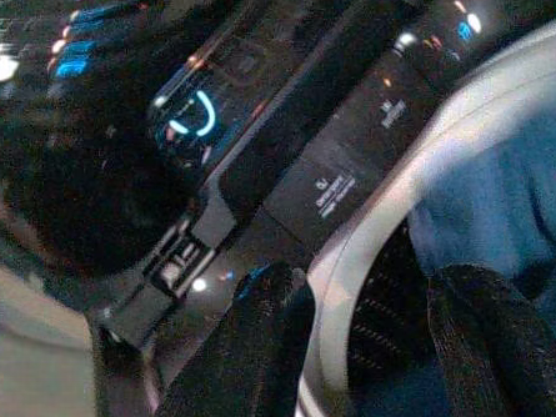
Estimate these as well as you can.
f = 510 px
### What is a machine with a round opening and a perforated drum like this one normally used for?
It is normally used for washing or drying clothes.

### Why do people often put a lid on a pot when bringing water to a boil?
A lid traps heat and steam, so the water boils sooner.

### Does the point at (537, 71) appear deeper in the image than the spot near (300, 140)? Yes or no?
No

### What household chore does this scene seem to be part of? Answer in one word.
Laundry

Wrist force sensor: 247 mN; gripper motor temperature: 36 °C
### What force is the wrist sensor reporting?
The wrist force sensor is reporting 247 mN.

### Where along the depth axis is the point at (233, 125), counting from the camera? Tell me briefly.
15.3 inches.

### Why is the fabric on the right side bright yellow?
The fabric on the right side is actually blue, not yellow.

